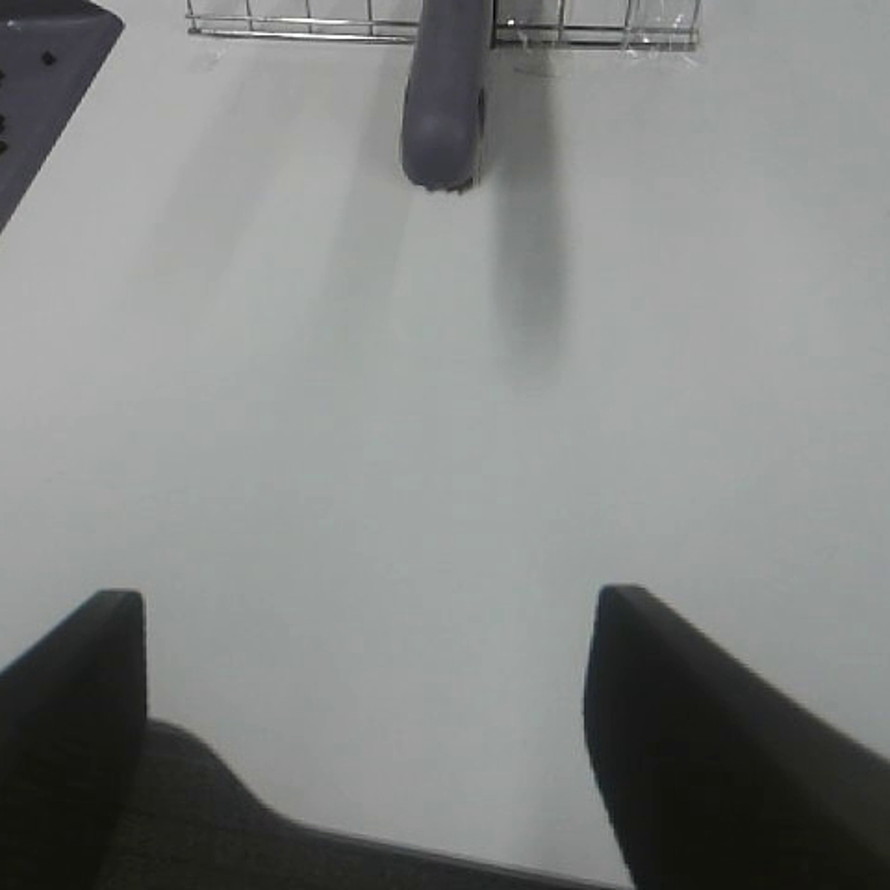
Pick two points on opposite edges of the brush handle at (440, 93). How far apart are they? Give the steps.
Real span ~ 2.7 cm
Opposite edges: (408, 90), (483, 97)
Span in the image = sqrt((483 - 408)**2 + (97 - 90)**2) = 75 px
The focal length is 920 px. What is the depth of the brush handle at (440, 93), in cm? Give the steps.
Depth = focal length * real span / span in the image = 920 * 2.7 / 75 = 33.1 cm
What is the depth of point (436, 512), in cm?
37.3
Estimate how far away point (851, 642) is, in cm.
33.2
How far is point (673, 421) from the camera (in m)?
0.388
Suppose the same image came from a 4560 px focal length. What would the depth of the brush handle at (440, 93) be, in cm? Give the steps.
Depth = focal length * real span / span in the image = 4560 * 2.7 / 75 = 164.2 cm
